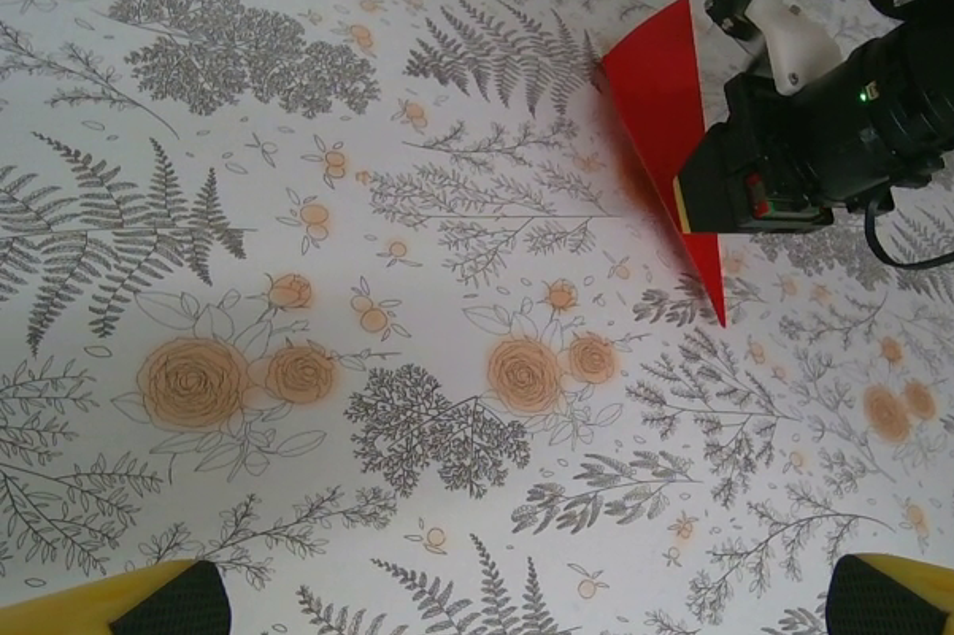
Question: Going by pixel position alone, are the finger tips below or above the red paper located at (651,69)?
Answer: Below

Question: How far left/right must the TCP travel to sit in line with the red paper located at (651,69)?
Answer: Right by 8.3 cm

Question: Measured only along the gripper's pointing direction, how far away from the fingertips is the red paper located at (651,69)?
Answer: 35.4 cm

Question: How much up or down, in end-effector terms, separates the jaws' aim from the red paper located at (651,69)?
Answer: Up by 6.8 cm

